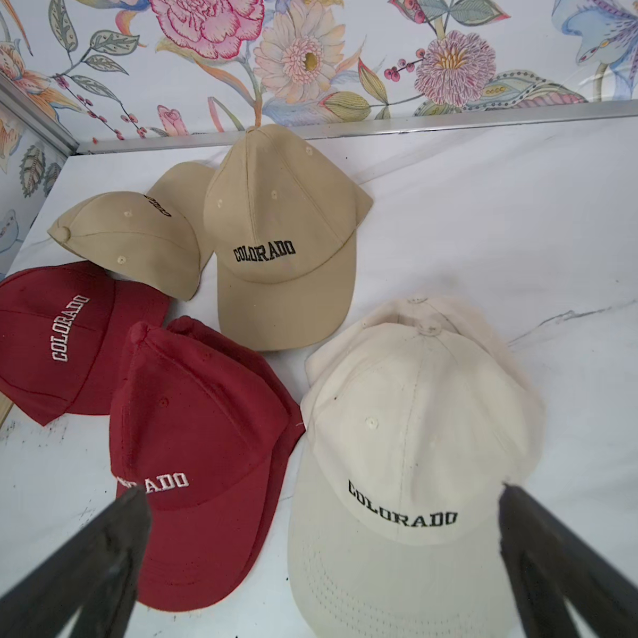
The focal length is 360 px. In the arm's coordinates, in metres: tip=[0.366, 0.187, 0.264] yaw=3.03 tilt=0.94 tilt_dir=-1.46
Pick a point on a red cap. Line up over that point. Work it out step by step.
Red cap: at (201, 421)
Where the gripper would land: (395, 497)
Error right in the image ≈ -0.149 m
Error up in the image ≈ 0.050 m
Image right, in the arm's axes = (cos(yaw), sin(yaw)) = (cos(3.03), sin(3.03)) = (-0.994, 0.111)
Image up, in the arm's axes = (-sin(yaw), cos(yaw)) = (-0.111, -0.994)
Move = error right × image right + error up × image up = -0.149 × (-0.994, 0.111) + 0.050 × (-0.111, -0.994) = (0.143, -0.066) m
Target = tip + move = (0.366, 0.187) + (0.143, -0.066) = (0.509, 0.121) m
Distance to move = √(0.143² + (-0.066)²) = 0.157 m
Lined up to begin with (within 0.02 m)? 0.157 ≥ 0.02, so no
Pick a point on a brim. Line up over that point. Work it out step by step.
Brim: at (283, 315)
Where the gripper would land: (395, 497)
Error right in the image ≈ -0.117 m
Error up in the image ≈ 0.165 m
Image right, in the arm's axes = (cos(yaw), sin(yaw)) = (cos(3.03), sin(3.03)) = (-0.994, 0.111)
Image up, in the arm's axes = (-sin(yaw), cos(yaw)) = (-0.111, -0.994)
Move = error right × image right + error up × image up = -0.117 × (-0.994, 0.111) + 0.165 × (-0.111, -0.994) = (0.098, -0.177) m
Target = tip + move = (0.366, 0.187) + (0.098, -0.177) = (0.464, 0.010) m
Distance to move = √(0.098² + (-0.177)²) = 0.202 m
Lined up to begin with (within 0.02 m)? 0.202 ≥ 0.02, so no
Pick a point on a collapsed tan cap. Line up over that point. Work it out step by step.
Collapsed tan cap: at (137, 233)
Where the gripper would land: (395, 497)
Error right in the image ≈ -0.269 m
Error up in the image ≈ 0.249 m
Image right, in the arm's axes = (cos(yaw), sin(yaw)) = (cos(3.03), sin(3.03)) = (-0.994, 0.111)
Image up, in the arm's axes = (-sin(yaw), cos(yaw)) = (-0.111, -0.994)
Move = error right × image right + error up × image up = -0.269 × (-0.994, 0.111) + 0.249 × (-0.111, -0.994) = (0.240, -0.277) m
Target = tip + move = (0.366, 0.187) + (0.240, -0.277) = (0.606, -0.090) m
Distance to move = √(0.240² + (-0.277)²) = 0.367 m
Lined up to begin with (within 0.02 m)? 0.367 ≥ 0.02, so no
